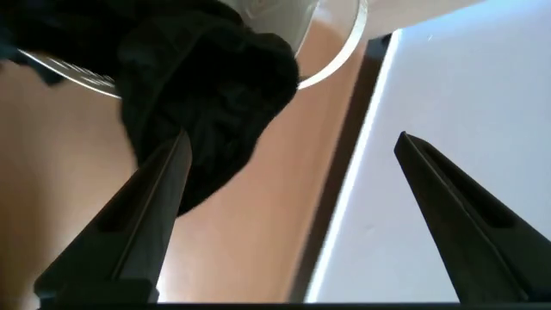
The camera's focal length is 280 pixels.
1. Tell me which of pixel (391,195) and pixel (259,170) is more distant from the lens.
Pixel (259,170) is more distant.
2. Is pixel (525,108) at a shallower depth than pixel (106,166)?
Yep
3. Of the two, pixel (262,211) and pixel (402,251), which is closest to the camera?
The nearer one is pixel (402,251).
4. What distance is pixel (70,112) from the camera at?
Its depth is about 55.5 centimeters.
